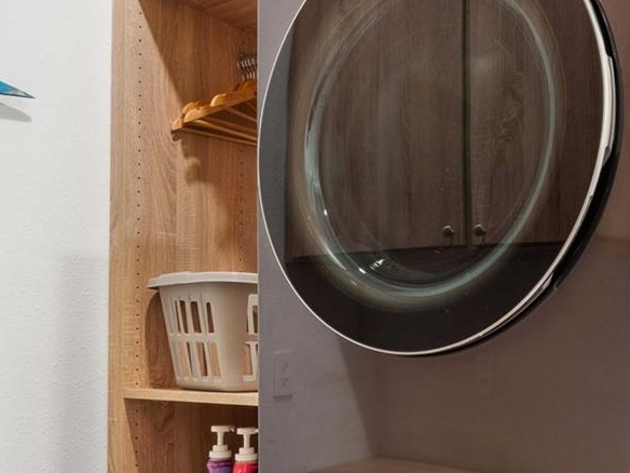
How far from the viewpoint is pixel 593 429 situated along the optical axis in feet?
3.01

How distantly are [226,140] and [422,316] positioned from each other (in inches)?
55.3

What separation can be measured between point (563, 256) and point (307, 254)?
0.42 m

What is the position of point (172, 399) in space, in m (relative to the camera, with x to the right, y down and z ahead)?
(-0.31, 0.37, 1.97)

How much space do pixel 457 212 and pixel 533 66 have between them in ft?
0.66

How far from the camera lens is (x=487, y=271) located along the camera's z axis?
104 cm

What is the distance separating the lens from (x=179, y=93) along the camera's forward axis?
92.6 inches

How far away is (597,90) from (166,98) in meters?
1.53

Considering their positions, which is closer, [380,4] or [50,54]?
[380,4]

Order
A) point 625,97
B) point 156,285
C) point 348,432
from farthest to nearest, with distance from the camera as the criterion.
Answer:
point 156,285 → point 348,432 → point 625,97

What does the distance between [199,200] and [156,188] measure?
0.13 m

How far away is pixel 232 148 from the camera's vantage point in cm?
245

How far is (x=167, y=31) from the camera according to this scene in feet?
7.71

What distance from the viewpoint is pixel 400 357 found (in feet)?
3.72

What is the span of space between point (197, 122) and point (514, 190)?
1.33m

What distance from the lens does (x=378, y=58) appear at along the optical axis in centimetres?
119

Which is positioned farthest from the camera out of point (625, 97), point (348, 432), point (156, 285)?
point (156, 285)

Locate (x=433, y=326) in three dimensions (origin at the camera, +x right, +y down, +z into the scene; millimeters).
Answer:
(152, 116, 1085)

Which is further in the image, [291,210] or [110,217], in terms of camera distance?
[110,217]

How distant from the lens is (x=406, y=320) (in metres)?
1.11

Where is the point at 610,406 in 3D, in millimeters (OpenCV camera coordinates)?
(334, 192, 907)

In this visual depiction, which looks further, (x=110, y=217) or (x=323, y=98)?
(x=110, y=217)

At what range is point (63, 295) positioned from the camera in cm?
215
